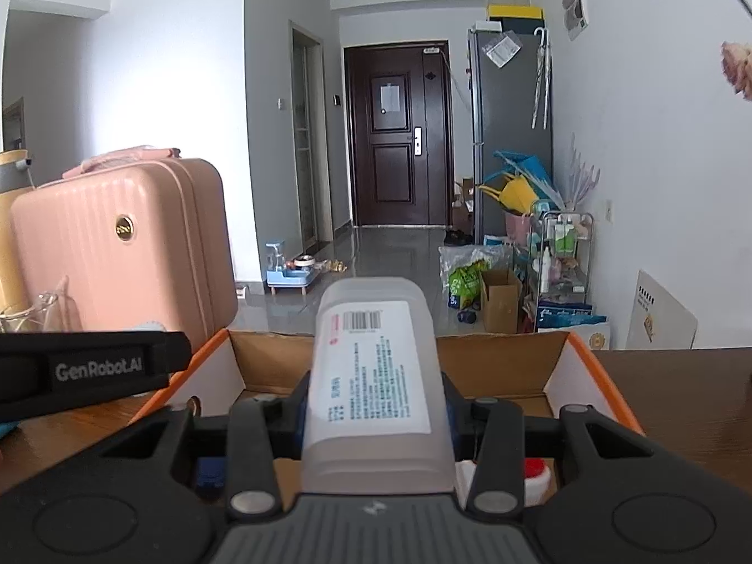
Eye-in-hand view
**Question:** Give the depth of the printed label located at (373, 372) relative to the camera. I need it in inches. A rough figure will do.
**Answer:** approximately 4 in

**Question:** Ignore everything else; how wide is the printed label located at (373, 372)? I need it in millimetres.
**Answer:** approximately 28 mm

